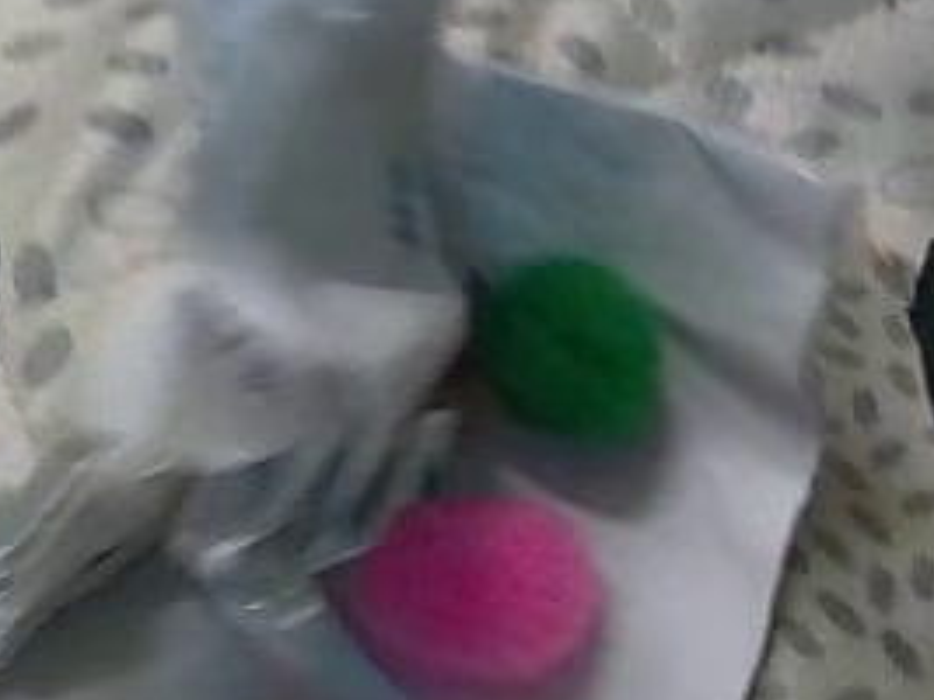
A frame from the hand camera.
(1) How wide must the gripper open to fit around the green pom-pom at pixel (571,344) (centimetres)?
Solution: 1.9cm.
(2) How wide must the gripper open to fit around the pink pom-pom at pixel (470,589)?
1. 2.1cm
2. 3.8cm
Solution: 1.
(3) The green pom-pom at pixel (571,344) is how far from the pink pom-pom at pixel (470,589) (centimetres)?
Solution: 2.6cm.
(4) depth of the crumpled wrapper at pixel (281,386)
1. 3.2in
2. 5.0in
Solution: 2.
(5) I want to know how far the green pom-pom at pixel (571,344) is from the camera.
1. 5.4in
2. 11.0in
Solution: 1.
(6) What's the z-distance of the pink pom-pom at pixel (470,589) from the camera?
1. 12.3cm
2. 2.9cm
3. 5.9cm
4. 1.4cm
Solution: 1.
